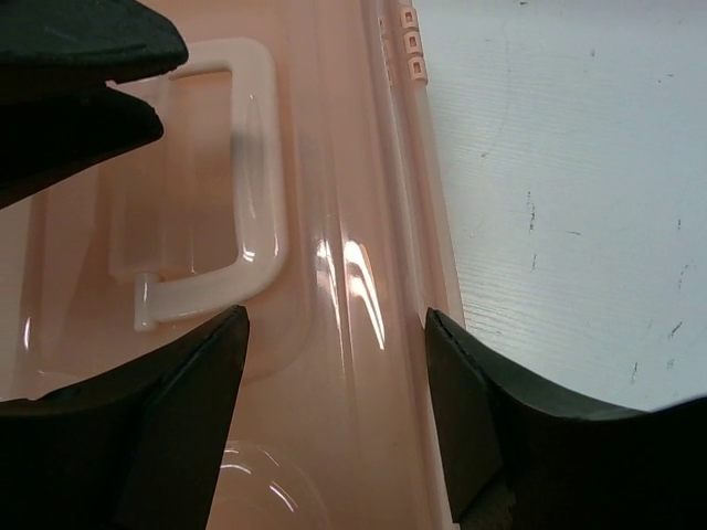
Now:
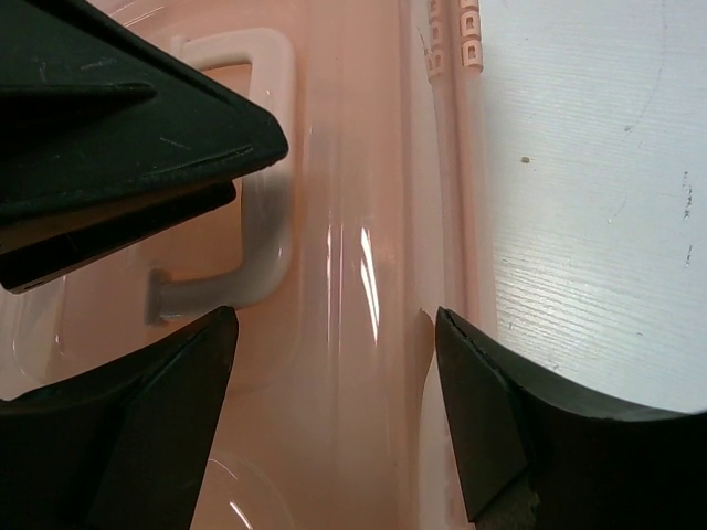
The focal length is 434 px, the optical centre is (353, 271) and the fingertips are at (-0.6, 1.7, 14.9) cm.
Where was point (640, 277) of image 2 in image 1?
[497, 283]
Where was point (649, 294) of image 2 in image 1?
[505, 297]
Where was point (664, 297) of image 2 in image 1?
[517, 299]
